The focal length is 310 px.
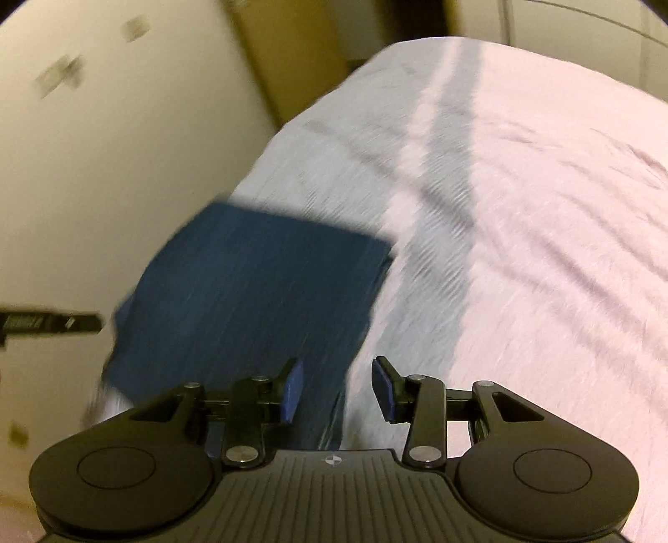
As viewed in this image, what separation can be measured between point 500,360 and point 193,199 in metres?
1.43

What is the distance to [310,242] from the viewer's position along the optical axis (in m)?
0.28

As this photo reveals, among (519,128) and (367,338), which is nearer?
(367,338)

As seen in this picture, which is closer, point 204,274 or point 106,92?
point 204,274

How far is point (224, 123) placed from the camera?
130.7 cm

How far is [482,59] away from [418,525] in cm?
85.6

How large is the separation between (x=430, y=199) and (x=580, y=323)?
212 millimetres

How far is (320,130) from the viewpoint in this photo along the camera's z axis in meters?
0.49

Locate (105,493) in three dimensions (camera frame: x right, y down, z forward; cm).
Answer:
(-4.0, 3.8, 3.5)

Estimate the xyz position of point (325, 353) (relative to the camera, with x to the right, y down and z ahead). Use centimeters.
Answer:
(-0.1, 4.8, 21.0)

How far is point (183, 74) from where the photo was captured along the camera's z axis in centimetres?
99.8

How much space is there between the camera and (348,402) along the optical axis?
221 millimetres

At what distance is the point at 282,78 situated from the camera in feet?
4.59

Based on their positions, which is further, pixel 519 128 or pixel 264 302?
pixel 519 128

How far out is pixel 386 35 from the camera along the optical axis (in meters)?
2.37

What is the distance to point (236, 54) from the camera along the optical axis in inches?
45.69

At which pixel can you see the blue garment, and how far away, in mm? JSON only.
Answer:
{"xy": [255, 292], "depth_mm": 249}

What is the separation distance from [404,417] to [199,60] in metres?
1.51

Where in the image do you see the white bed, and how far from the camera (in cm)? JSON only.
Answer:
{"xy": [543, 209], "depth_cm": 28.5}
